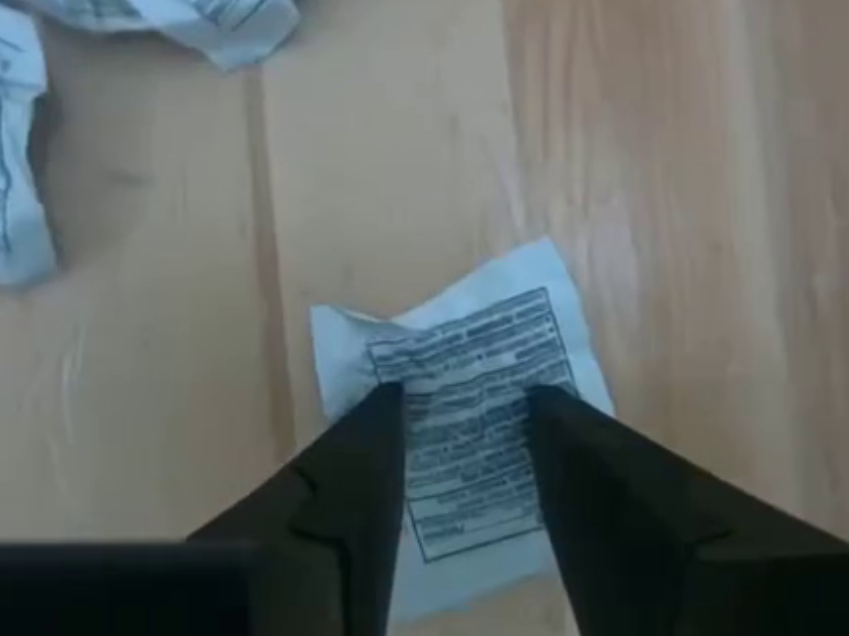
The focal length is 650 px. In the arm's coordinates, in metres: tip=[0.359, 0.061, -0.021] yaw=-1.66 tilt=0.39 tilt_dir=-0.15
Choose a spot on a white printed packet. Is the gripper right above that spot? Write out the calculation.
White printed packet: pixel (493, 339)
Where the gripper would land: (468, 408)
Offset right in the picture ≈ 0.002 m
Offset up in the picture ≈ 0.012 m
Picture right, in the arm's axes = (cos(yaw), sin(yaw)) = (cos(-1.66), sin(-1.66)) = (-0.089, -0.996)
Picture up, in the arm's axes = (-sin(yaw), cos(yaw)) = (0.996, -0.089)
Move = offset right × picture right + offset up × picture up = 0.002 × (-0.089, -0.996) + 0.012 × (0.996, -0.089) = (0.012, -0.003) m
New position = tip + move = (0.359, 0.061) + (0.012, -0.003) = (0.371, 0.058) m
Distance to move = √(0.012² + (-0.003)²) = 0.012 m
Lined up (within 0.02 m)? 0.012 < 0.02, so yes
